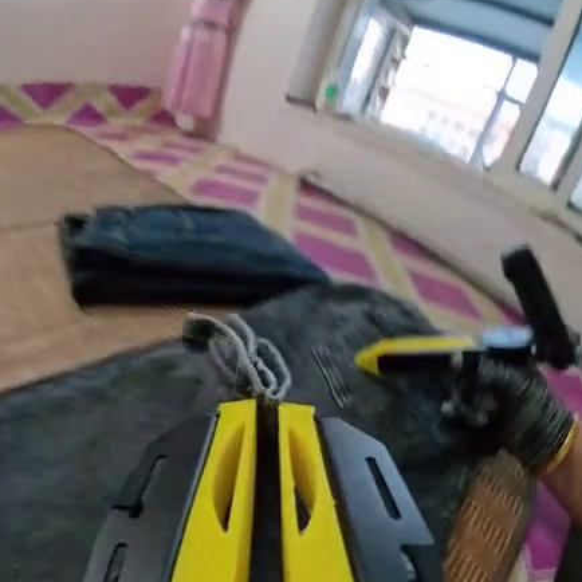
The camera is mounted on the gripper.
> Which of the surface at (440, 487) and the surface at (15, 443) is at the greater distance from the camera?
surface at (440, 487)
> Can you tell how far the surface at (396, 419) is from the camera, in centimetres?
37.2
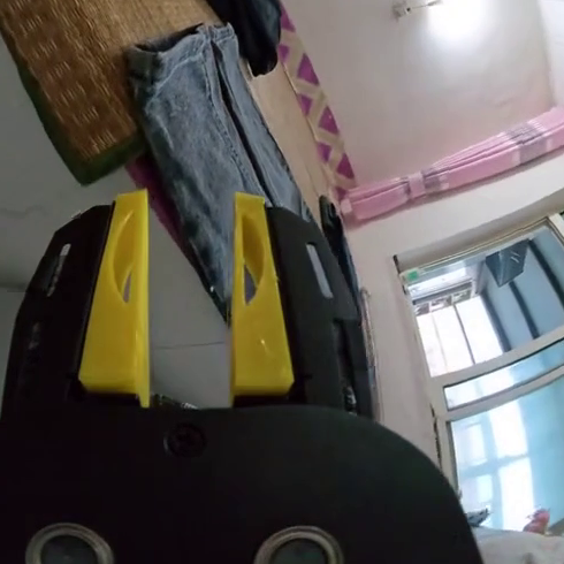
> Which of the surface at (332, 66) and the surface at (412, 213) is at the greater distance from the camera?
surface at (412, 213)
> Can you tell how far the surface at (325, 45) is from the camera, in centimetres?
183.0
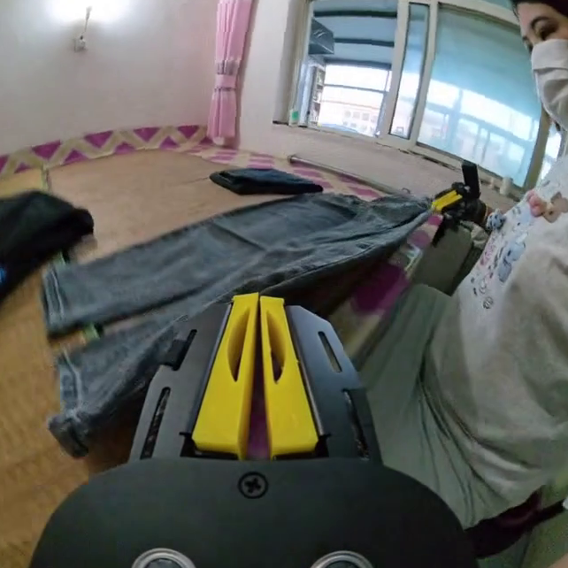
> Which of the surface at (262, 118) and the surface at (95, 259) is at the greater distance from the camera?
surface at (262, 118)
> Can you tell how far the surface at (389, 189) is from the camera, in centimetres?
144.7
